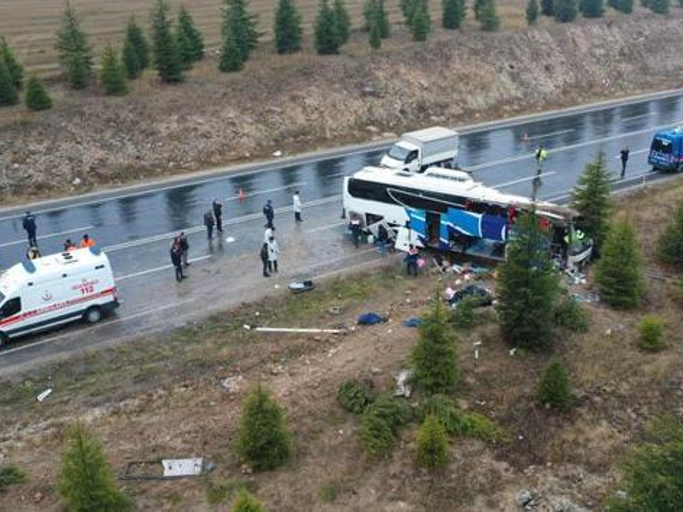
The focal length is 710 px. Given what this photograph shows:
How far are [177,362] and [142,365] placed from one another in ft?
3.50

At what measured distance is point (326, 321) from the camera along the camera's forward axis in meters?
24.5

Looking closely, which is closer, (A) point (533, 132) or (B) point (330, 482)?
(B) point (330, 482)

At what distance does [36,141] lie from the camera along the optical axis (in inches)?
1618

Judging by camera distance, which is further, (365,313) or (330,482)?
(365,313)

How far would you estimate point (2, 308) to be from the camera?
23333 mm

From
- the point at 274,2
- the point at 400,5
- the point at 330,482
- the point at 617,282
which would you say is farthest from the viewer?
the point at 274,2

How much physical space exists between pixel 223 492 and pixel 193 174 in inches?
1111

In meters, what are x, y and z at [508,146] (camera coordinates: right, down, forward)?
(10.79, -7.05, 45.48)

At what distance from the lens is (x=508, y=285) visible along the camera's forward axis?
2079cm

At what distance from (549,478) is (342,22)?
46.8m

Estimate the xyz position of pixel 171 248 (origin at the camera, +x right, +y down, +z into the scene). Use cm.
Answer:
(-705, -33, 2989)

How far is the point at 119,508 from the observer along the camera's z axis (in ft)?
48.9

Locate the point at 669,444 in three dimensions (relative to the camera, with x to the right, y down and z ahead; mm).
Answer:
(5415, 3121, 11536)

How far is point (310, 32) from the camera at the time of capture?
2453 inches

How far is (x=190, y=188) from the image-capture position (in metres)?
38.9

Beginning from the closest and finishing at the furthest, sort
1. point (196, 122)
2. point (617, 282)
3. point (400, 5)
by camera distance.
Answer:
point (617, 282), point (196, 122), point (400, 5)

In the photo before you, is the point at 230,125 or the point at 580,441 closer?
the point at 580,441

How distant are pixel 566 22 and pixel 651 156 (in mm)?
32609

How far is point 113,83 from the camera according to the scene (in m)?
45.5

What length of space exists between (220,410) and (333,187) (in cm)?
2089

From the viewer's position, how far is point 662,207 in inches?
1333

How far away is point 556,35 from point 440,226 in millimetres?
42628
